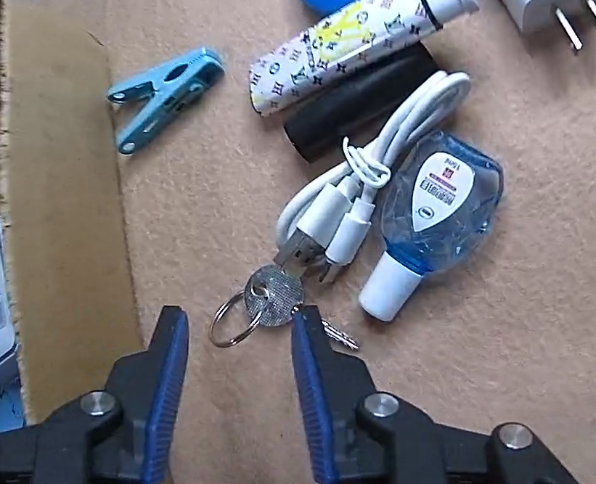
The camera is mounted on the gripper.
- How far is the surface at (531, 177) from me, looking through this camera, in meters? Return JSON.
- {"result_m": 0.122}
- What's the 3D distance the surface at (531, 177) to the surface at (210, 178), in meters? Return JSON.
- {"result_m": 0.112}
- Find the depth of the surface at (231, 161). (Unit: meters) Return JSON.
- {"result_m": 0.160}
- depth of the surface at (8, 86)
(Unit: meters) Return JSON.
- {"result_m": 0.120}
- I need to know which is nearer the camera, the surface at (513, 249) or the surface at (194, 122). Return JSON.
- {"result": "surface at (513, 249)"}
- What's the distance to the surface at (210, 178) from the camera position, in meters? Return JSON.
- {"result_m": 0.163}
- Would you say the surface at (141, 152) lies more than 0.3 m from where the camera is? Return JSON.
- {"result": false}
